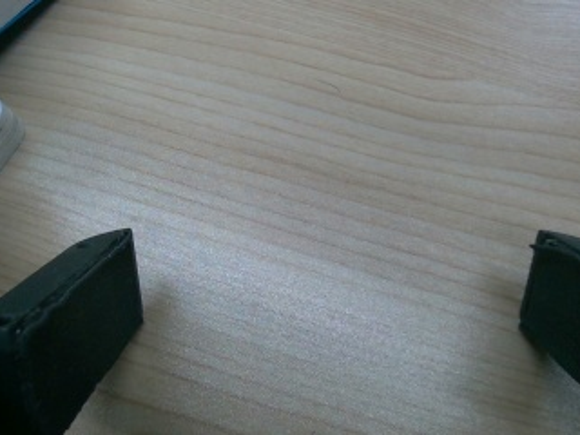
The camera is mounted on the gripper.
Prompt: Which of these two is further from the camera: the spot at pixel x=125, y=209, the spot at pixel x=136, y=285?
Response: The spot at pixel x=125, y=209

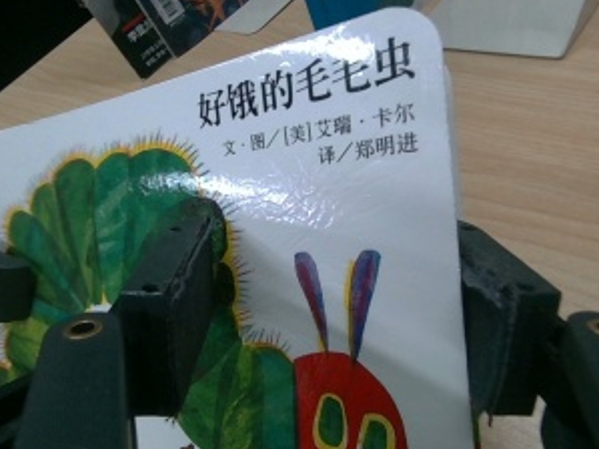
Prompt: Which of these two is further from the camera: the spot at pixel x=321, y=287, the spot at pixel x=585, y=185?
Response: The spot at pixel x=585, y=185

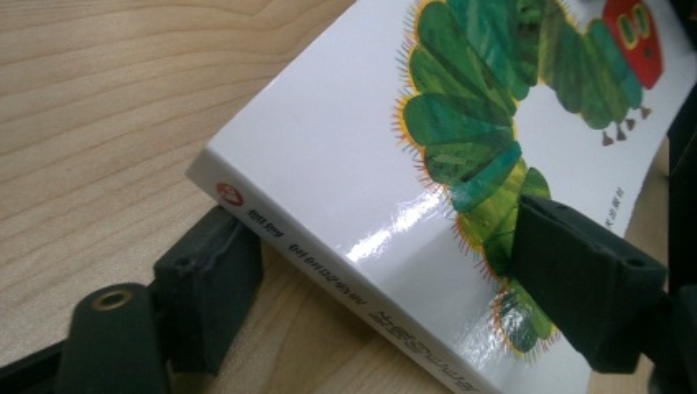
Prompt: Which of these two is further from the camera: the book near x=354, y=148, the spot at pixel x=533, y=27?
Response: The spot at pixel x=533, y=27

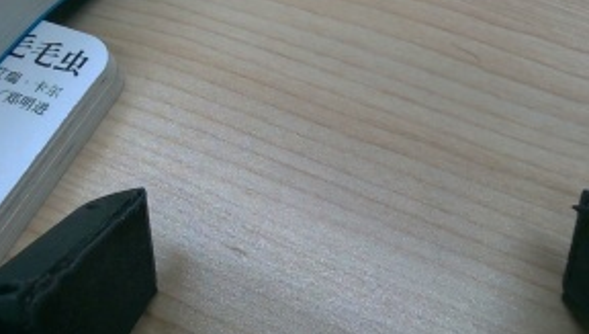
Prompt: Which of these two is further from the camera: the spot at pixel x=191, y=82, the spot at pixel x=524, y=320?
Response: The spot at pixel x=191, y=82

